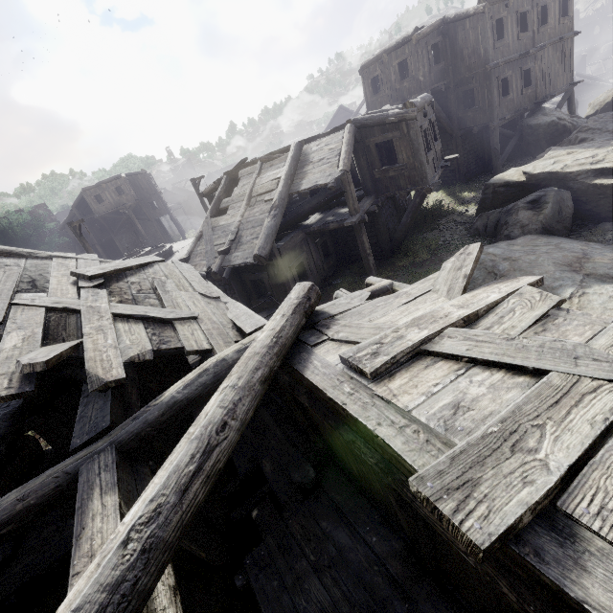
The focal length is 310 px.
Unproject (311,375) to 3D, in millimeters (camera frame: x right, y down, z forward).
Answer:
(58, 766, 3383)

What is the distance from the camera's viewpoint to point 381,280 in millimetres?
5754

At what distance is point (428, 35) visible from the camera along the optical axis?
1691 centimetres

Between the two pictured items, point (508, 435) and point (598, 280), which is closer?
point (508, 435)

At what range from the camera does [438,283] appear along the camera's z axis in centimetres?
477

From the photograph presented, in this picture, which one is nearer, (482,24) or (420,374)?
(420,374)

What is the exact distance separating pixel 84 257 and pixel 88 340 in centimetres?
362

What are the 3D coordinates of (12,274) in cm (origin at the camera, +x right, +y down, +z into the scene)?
(-505, -55, 527)

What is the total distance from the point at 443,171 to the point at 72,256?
22192 millimetres

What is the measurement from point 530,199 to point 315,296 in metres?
10.7

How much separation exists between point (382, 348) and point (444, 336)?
687 millimetres

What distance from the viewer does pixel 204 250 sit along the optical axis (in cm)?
1322

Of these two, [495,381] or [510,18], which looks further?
[510,18]

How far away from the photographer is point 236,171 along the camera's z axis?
15391 millimetres

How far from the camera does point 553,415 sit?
2162 millimetres

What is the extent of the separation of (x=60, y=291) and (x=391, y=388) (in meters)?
5.47

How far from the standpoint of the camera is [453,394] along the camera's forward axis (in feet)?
8.66

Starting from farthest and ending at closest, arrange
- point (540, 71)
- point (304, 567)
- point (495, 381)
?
point (540, 71)
point (304, 567)
point (495, 381)

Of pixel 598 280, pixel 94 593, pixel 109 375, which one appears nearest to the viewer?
pixel 94 593

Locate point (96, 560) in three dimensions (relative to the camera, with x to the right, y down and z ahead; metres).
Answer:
(-1.38, 1.67, 2.01)

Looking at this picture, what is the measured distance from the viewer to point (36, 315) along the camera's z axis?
430 centimetres

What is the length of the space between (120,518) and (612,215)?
1497cm

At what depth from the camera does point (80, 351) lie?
3.88m
